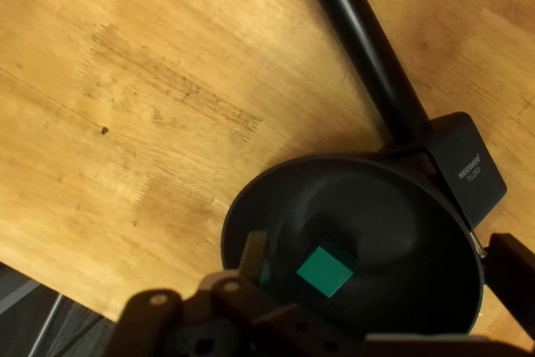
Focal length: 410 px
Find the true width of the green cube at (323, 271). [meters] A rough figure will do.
0.03 meters
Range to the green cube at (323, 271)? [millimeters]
298 millimeters
